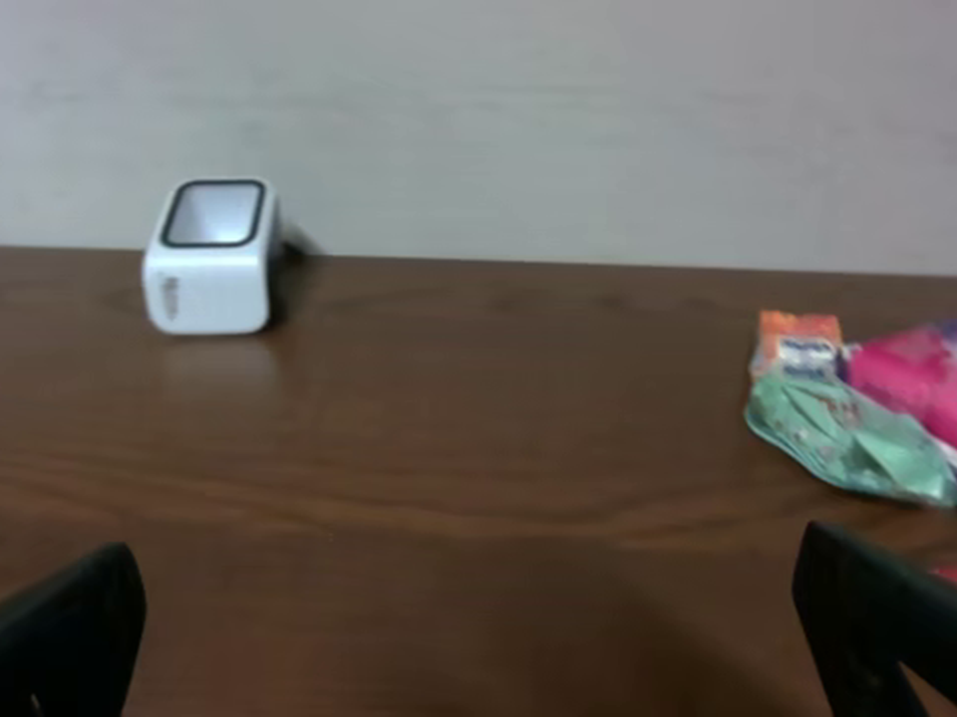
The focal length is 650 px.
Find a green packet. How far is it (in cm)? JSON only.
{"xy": [862, 445], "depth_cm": 32.4}
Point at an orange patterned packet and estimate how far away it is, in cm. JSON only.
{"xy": [800, 337], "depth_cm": 43.1}
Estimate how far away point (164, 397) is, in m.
0.424
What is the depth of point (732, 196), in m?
0.575
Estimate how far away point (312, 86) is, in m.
0.553
